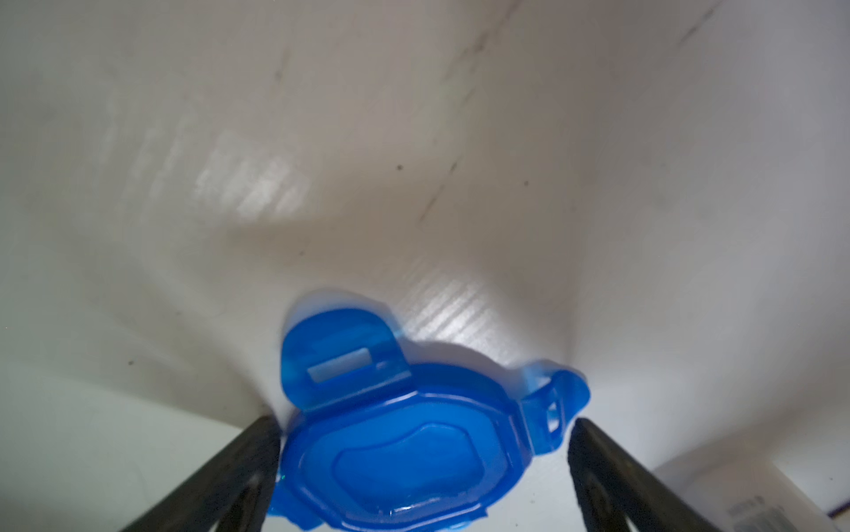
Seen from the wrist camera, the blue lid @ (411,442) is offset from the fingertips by 4mm left.
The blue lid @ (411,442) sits 91mm from the camera.
